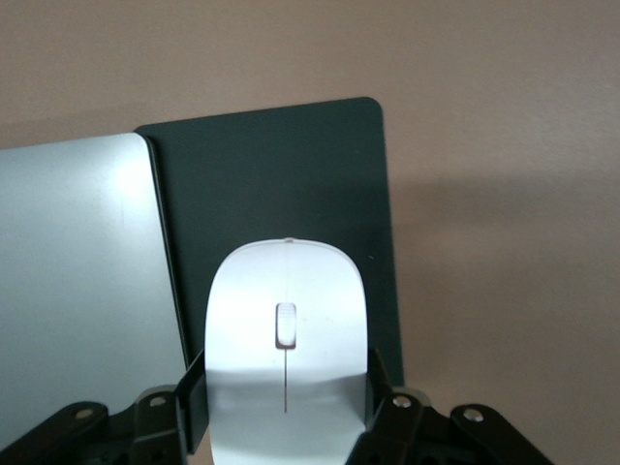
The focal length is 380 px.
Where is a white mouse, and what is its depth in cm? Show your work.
Pixel: (287, 338)
Opposite edges: (204, 352), (366, 352)
Apparent size = 366 − 204 = 162 px
True size ≈ 5.7 cm
Distance from the camera = focal length × true size ÷ apparent size = 380 × 5.7 ÷ 162 = 13.4 cm
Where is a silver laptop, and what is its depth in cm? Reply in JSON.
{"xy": [89, 325], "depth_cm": 25.0}
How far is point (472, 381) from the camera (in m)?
0.257
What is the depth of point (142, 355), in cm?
25.2
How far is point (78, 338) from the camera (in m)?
0.252
